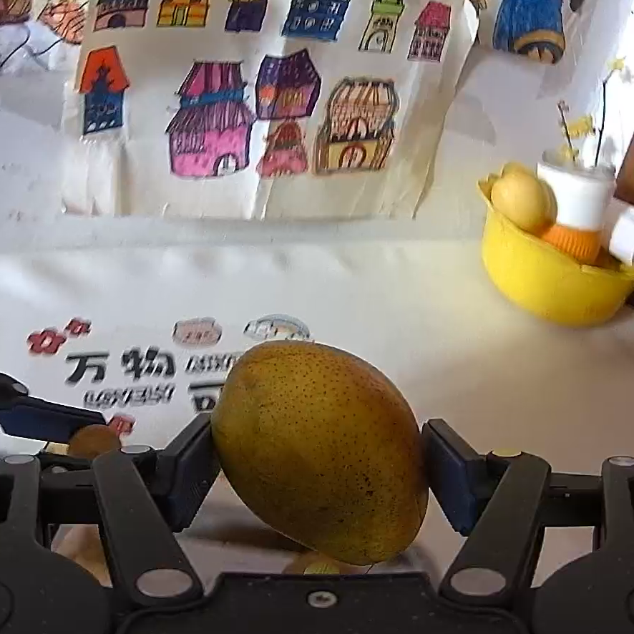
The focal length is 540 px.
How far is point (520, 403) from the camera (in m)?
0.429
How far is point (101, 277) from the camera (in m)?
0.465
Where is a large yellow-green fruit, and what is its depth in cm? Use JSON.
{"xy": [314, 438], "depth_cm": 11.2}
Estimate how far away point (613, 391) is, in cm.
45.7
